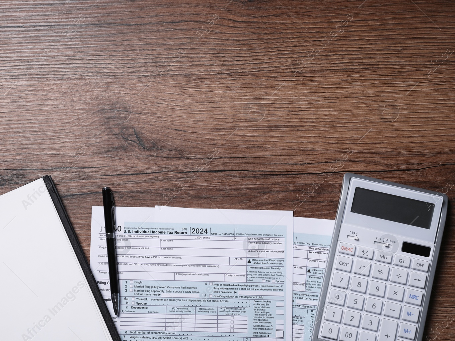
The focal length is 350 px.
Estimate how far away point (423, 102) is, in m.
0.382
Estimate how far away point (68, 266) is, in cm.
36.1
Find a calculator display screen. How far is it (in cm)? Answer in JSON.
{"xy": [393, 208], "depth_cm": 36.0}
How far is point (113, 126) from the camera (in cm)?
37.8
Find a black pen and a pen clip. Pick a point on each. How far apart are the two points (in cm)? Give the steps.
Black pen: pixel (111, 245), depth ~ 36.5 cm
Pen clip: pixel (113, 213), depth ~ 37.2 cm
Offset across the image ~ 3.3 cm
Depth offset = 37.2 - 36.5 = 0.7 cm
Distance = sqrt(offset across the image**2 + depth offset**2) = sqrt(3.3**2 + 0.7**2) = 3.4 cm
